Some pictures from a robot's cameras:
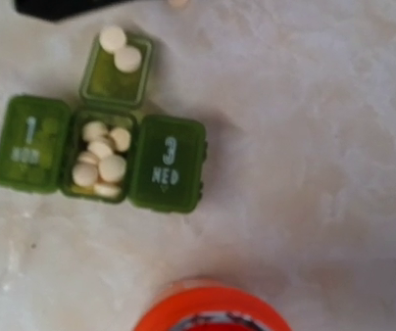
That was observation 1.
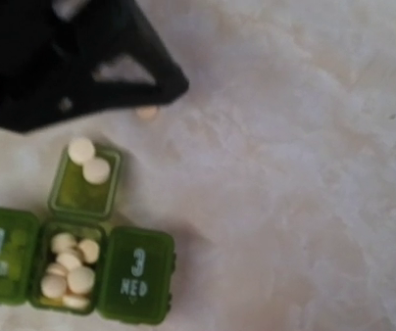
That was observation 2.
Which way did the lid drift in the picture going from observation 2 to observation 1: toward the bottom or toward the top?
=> toward the top
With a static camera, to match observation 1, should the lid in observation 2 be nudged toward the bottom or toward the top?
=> toward the top
